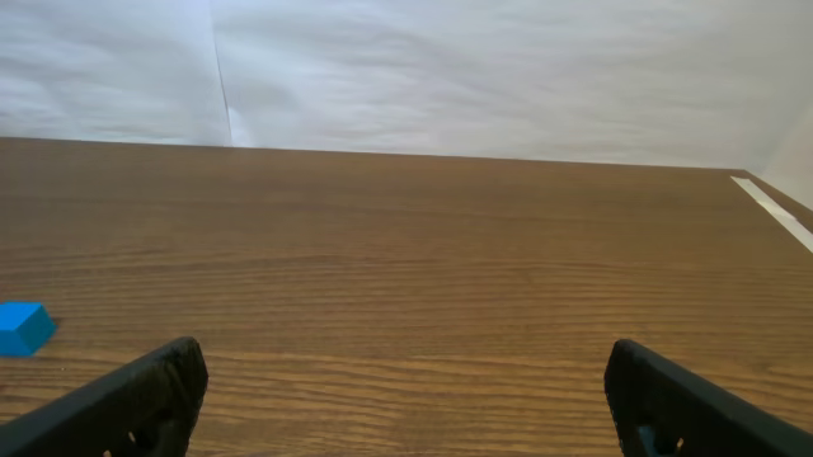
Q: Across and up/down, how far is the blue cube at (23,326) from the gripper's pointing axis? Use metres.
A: left: 0.268 metres / down: 0.120 metres
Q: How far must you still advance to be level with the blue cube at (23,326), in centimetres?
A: approximately 14.4 centimetres
